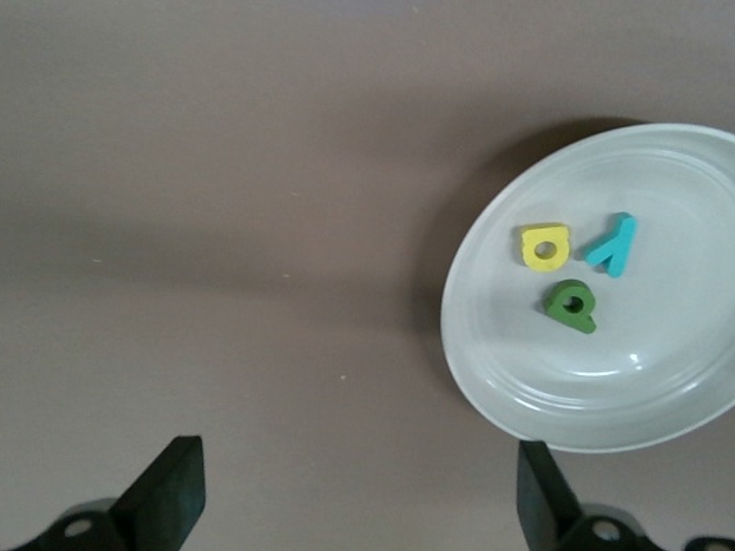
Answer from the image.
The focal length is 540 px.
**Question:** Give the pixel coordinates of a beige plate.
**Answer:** [730, 381]

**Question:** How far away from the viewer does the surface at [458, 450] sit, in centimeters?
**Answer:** 35.3 cm.

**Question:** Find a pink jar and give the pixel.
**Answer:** Not in the image.

